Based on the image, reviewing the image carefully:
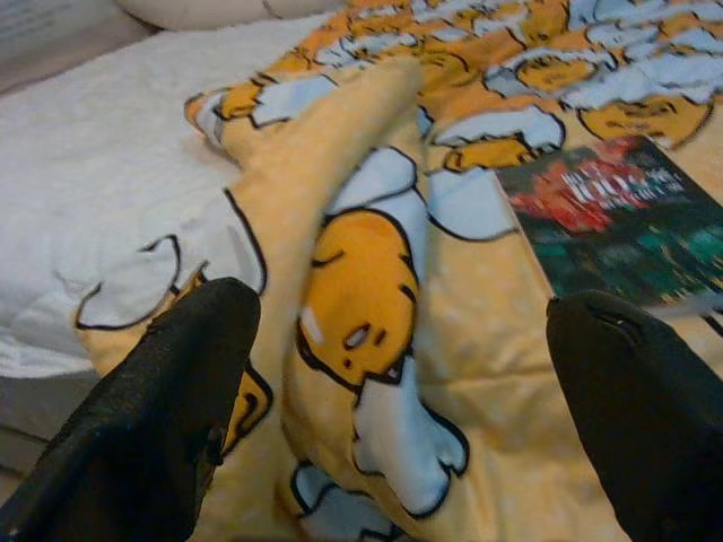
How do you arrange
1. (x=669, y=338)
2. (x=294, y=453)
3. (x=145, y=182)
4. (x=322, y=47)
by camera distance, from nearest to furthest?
1. (x=669, y=338)
2. (x=294, y=453)
3. (x=145, y=182)
4. (x=322, y=47)

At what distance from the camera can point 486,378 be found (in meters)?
0.287

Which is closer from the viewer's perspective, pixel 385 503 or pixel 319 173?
pixel 385 503

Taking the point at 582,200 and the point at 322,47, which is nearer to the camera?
the point at 582,200

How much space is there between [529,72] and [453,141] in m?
0.236

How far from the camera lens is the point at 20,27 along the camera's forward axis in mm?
1140

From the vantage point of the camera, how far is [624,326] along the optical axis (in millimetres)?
76

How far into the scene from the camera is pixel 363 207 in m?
0.358

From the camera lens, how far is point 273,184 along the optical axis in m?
0.388

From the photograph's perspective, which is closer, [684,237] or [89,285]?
[684,237]

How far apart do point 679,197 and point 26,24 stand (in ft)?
4.781

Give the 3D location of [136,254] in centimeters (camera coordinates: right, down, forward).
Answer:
(-21.2, -1.8, 43.1)

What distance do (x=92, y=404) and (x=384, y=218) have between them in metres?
0.295

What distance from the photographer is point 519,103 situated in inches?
21.83

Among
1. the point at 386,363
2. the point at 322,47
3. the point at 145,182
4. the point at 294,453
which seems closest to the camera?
the point at 386,363

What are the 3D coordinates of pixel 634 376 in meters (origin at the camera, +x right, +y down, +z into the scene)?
(0.042, 0.016, 0.072)

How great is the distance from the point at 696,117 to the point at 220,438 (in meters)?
0.549

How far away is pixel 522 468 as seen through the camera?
0.929ft

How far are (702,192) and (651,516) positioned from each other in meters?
0.369

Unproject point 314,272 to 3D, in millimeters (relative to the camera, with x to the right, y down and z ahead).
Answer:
(-36, 0, 342)

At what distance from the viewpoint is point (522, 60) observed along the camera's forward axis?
67.9 centimetres

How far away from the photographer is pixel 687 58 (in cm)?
58.2

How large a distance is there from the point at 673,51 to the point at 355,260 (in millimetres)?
579
